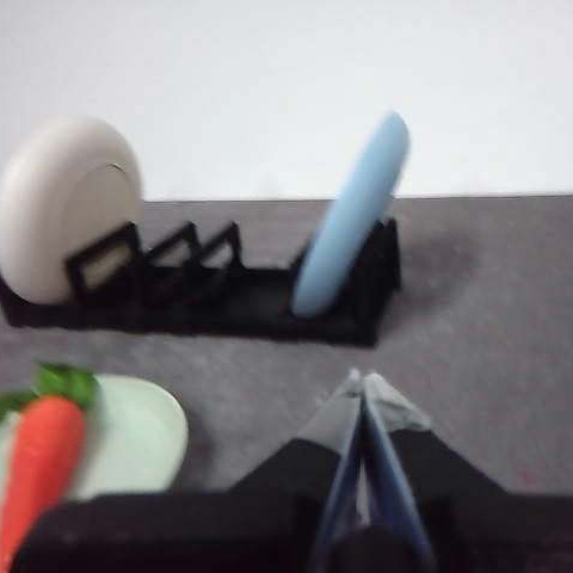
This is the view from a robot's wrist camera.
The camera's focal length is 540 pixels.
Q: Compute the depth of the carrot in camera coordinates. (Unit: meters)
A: 0.327 m
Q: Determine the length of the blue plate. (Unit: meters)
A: 0.177 m
